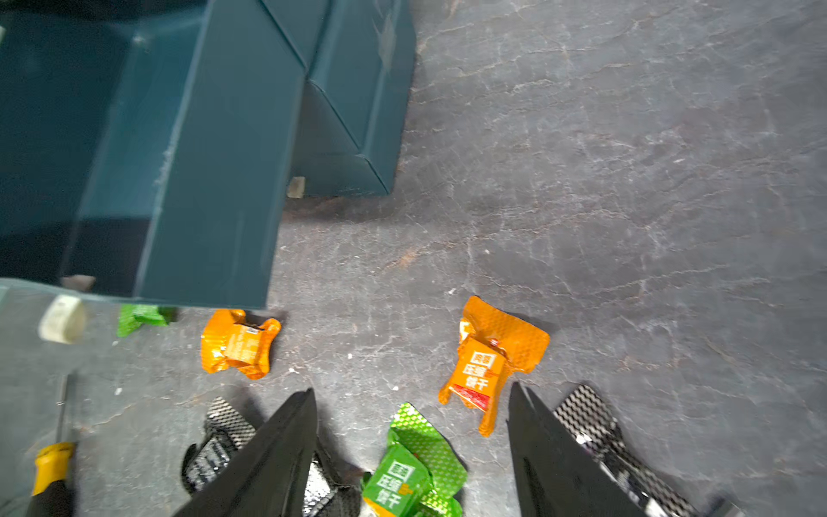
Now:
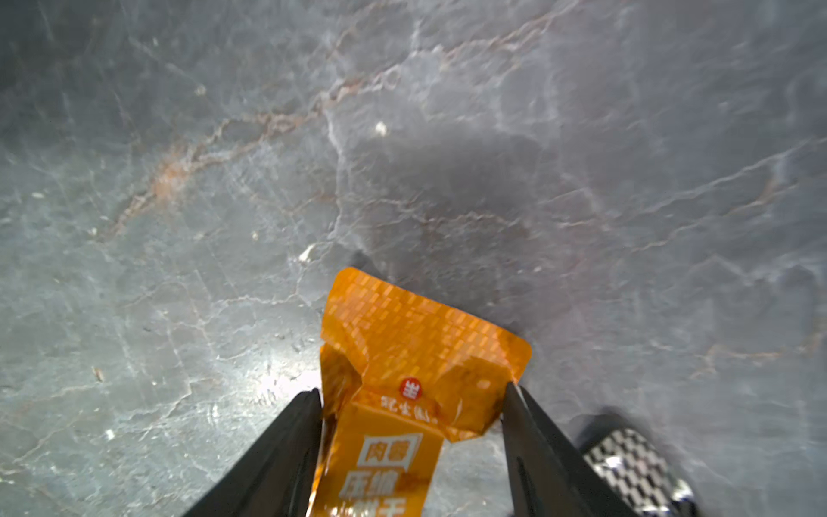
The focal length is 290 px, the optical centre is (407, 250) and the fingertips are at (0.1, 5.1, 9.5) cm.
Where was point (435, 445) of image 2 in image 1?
[502, 361]
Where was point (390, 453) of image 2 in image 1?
[483, 360]
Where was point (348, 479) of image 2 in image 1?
[466, 366]
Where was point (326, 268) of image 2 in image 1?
[459, 297]
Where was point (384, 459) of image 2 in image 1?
[481, 361]
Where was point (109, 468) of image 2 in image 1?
[343, 373]
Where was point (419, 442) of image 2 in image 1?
[495, 358]
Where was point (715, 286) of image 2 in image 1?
[623, 329]
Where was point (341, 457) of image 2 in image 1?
[464, 358]
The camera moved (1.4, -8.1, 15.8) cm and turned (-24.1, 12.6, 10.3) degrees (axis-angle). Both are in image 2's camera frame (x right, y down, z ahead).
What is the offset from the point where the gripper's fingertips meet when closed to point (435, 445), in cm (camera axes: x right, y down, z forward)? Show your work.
In image 1: (502, 361)
Lens distortion: small
With the camera's turn undone = (502, 361) rotated by (24.1, -12.6, -10.3) degrees = (437, 221)
Shift in y = 221 - 445 = -224 px
Pixels from centre = 221 - 250 = -29 px
Depth = (focal length * move down - pixels from centre * move ahead) / shift = (290 * (-8.1) - (-29) * 15.8) / (-224) = (-2349 - (-458.2)) / (-224) = -1890.8 / (-224) = 8.4 cm
Right of the camera ≈ 0.8 cm
Down from the camera ≈ 5.3 cm
Offset = (right, down, depth) - fingertips = (0.8, 5.3, 8.4) - (0.1, 5.1, 9.5) = (0.7, 0.2, -1.1) cm
Is that point where the fingertips would close? yes
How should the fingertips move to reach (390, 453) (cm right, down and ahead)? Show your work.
In image 1: (483, 360)
Lens distortion: small
With the camera's turn undone = (483, 360) rotated by (24.1, -12.6, -10.3) degrees = (421, 224)
Shift in y = 224 - 453 = -229 px
Pixels from centre = 224 - 250 = -26 px
Depth = (focal length * move down - pixels from centre * move ahead) / shift = (290 * (-8.1) - (-26) * 15.8) / (-229) = (-2349 - (-410.8)) / (-229) = -1938.2 / (-229) = 8.5 cm
Right of the camera ≈ -0.5 cm
Down from the camera ≈ 5.6 cm
Offset = (right, down, depth) - fingertips = (-0.5, 5.6, 8.5) - (0.1, 5.1, 9.5) = (-0.6, 0.5, -1.0) cm
Is that point where the fingertips would close? yes
